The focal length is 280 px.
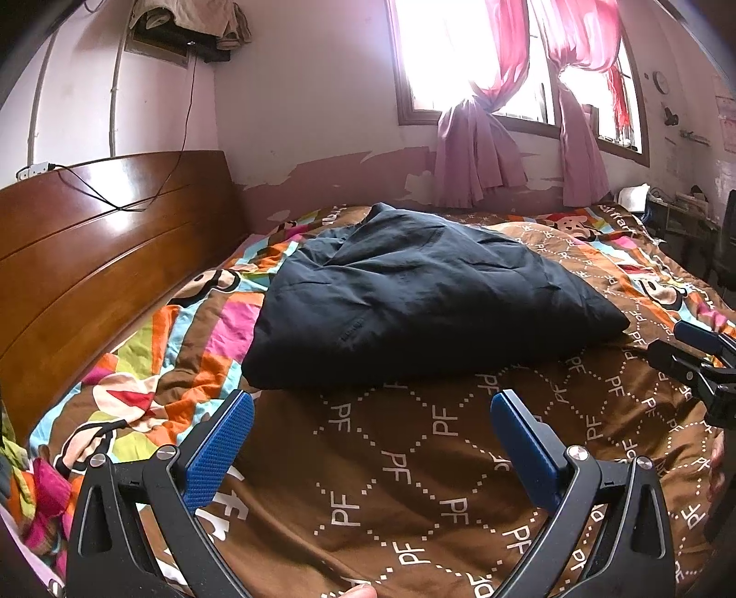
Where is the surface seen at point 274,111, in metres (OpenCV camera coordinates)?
(-0.454, -0.949, 1.051)

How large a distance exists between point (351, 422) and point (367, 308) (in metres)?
0.11

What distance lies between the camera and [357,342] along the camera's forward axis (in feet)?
0.85

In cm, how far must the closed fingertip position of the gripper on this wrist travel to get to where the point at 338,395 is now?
17.2

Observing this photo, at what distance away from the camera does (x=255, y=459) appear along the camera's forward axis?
24.5 centimetres

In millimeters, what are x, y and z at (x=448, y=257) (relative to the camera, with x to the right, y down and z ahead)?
(91, -60, 313)

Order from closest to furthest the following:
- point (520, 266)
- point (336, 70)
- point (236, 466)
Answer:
point (236, 466), point (520, 266), point (336, 70)

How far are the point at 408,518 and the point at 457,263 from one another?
10.39 inches

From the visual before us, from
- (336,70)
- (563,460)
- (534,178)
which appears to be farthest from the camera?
(534,178)

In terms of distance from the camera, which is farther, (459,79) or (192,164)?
(459,79)

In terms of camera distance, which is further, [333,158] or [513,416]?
[333,158]

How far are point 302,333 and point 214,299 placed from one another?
0.41m

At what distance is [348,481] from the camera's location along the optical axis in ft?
0.71

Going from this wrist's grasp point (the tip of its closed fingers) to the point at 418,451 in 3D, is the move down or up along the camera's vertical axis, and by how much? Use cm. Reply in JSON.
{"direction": "down", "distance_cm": 9.6}

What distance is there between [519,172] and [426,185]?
482 millimetres

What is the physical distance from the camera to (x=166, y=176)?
2.284 ft

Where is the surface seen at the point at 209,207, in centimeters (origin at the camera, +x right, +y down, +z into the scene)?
(-65.1, -41.9, 96.9)

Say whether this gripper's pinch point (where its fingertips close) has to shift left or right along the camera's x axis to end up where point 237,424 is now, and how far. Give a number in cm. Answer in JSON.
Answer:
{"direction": "left", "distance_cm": 5.2}

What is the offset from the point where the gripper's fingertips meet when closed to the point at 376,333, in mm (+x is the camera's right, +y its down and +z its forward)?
(6, -13, 132)

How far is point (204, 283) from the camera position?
61.3cm

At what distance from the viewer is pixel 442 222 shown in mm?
375

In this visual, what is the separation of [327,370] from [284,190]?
123.8cm

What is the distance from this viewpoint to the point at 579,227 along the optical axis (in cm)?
100.3

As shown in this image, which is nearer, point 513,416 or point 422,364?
point 513,416

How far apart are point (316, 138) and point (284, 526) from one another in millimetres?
1383

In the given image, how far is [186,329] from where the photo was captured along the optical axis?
19.16 inches

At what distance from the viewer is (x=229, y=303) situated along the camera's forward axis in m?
0.55
